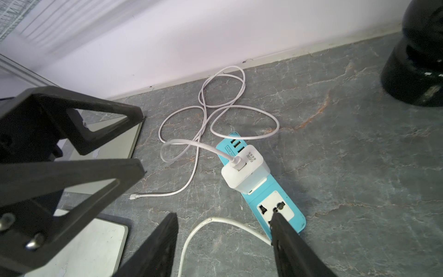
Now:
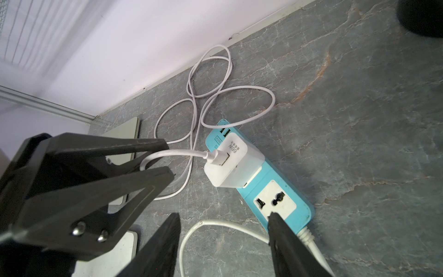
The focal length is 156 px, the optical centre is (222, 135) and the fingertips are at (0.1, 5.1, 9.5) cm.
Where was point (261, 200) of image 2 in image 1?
[264, 206]
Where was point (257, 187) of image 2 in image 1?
[261, 195]
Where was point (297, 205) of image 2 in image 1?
[295, 214]
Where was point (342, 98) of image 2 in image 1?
[336, 133]
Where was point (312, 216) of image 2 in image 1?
[305, 225]
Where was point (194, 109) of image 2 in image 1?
[204, 117]
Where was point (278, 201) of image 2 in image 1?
[279, 209]
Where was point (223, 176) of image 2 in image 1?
[239, 181]
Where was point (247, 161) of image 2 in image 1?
[258, 171]
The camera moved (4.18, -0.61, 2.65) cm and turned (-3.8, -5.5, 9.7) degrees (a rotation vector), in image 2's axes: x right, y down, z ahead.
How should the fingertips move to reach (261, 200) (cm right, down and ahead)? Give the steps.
In image 1: (264, 206)
Lens distortion: small
Without the rotation = (264, 206) rotated by (3.8, 5.5, -9.7) degrees = (290, 187)
Parallax in x = 290 - 261 = 29 px
Pixels from centre = 290 - 222 = 68 px
Depth = (focal length * move right - pixels from centre * move ahead) / parallax = (156 * 4.18 - 68 * 2.65) / 29 = (652.08 - 180.2) / 29 = 471.88 / 29 = 16.3 cm
Right of the camera: about 4.2 cm
Down from the camera: about 6.3 cm
From the fingertips = (right, down, depth) - fingertips = (4.2, 6.3, 16.3) - (0.1, 5.1, 9.5) = (4.1, 1.2, 6.8) cm
Between the fingers? no
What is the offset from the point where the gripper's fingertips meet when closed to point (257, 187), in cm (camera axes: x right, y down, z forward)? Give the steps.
In image 1: (261, 195)
Lens distortion: small
Without the rotation = (261, 195) rotated by (3.8, 5.5, -9.7) degrees = (285, 176)
Parallax in x = 285 - 257 = 28 px
Pixels from centre = 285 - 222 = 63 px
Depth = (focal length * move right - pixels from centre * move ahead) / parallax = (156 * 4.18 - 63 * 2.65) / 28 = (652.08 - 166.95) / 28 = 485.13 / 28 = 17.3 cm
Right of the camera: about 3.9 cm
Down from the camera: about 5.4 cm
From the fingertips = (right, down, depth) - fingertips = (3.9, 5.4, 17.3) - (0.1, 5.1, 9.5) = (3.8, 0.3, 7.8) cm
Between the fingers? no
